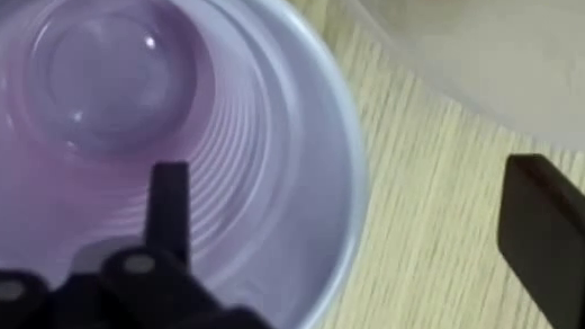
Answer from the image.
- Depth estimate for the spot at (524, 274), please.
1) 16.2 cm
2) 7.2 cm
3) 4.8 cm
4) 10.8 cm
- 1
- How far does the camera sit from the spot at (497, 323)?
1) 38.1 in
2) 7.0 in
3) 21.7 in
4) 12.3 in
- 4
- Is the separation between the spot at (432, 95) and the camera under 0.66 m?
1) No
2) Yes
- 2
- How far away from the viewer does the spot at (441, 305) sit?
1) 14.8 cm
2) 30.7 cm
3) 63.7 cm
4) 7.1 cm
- 2
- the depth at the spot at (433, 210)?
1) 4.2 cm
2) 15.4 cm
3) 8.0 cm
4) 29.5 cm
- 4
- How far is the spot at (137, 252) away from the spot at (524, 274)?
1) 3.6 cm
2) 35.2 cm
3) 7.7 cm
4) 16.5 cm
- 3
